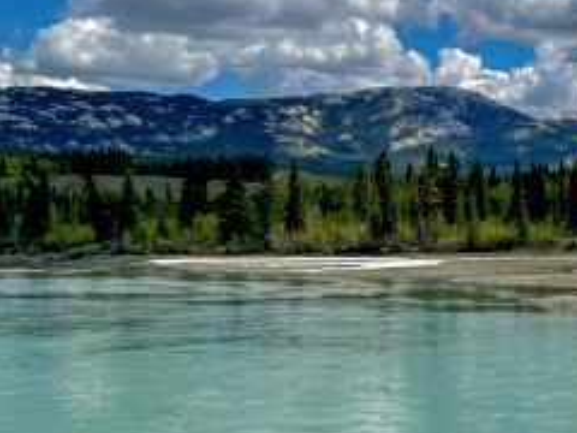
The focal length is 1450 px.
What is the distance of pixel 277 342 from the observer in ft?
127

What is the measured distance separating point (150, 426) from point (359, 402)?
438cm

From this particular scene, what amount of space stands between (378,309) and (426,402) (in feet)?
87.7

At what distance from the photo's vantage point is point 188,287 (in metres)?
73.0

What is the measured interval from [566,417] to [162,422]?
6599 mm

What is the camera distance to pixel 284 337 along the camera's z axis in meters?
40.2

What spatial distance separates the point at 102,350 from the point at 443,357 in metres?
8.96

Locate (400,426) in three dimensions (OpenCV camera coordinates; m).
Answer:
(1.79, 3.37, 23.14)

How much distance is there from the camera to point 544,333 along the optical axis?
40.3m

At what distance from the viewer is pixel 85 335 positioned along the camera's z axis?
4212cm

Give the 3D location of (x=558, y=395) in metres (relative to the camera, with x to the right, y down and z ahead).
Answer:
(4.96, 3.30, 26.27)

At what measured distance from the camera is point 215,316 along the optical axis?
4998cm

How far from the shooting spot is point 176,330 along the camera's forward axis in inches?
1715

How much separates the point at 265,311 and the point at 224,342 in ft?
43.1

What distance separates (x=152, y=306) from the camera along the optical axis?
56321 millimetres

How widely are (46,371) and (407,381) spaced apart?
8.19 meters

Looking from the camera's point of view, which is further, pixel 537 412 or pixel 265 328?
pixel 265 328

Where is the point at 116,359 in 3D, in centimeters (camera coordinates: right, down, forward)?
(-398, 337, 3473)

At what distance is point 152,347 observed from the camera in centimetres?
3788
